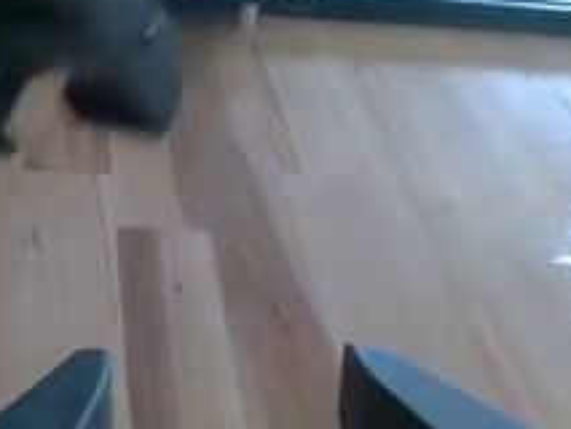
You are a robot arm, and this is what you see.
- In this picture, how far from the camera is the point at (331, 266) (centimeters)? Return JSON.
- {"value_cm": 40.7}
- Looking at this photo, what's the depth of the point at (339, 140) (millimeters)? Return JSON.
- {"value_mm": 489}
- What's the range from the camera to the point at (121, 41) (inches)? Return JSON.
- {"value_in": 6.6}
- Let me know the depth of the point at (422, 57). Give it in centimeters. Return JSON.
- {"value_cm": 58.1}
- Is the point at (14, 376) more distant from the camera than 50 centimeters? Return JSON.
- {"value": false}
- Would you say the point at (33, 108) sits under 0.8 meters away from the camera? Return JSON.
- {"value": true}
